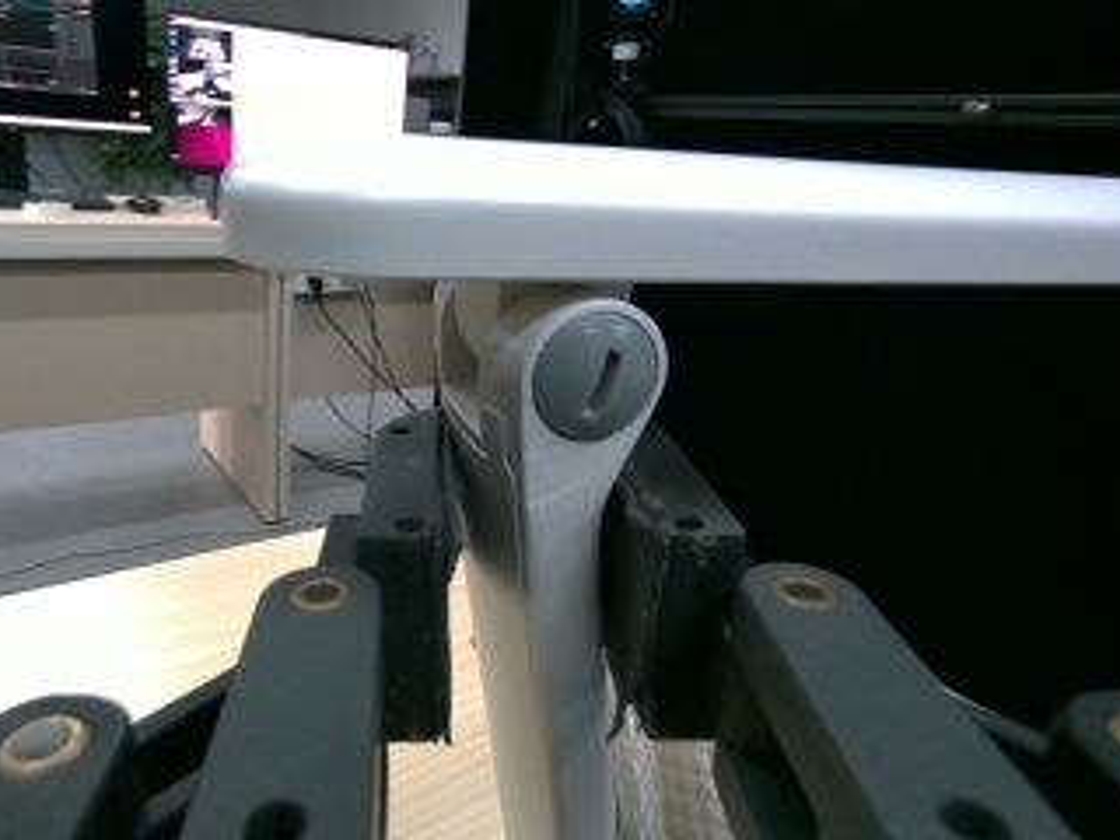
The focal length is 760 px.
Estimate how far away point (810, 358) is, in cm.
123.0
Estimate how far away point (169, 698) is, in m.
0.43
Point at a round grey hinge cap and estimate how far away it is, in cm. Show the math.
Location: (596, 372)
Endpoints: (537, 411), (654, 341)
Size in pixels = sqrt((654 - 537)^2 + (411 - 341)^2) = 136 px
Physical size: about 1.4 cm
Depth = focal length * physical size / size in pixels = 760 * 1.4 / 136 = 7.8 cm
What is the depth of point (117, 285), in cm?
153.9
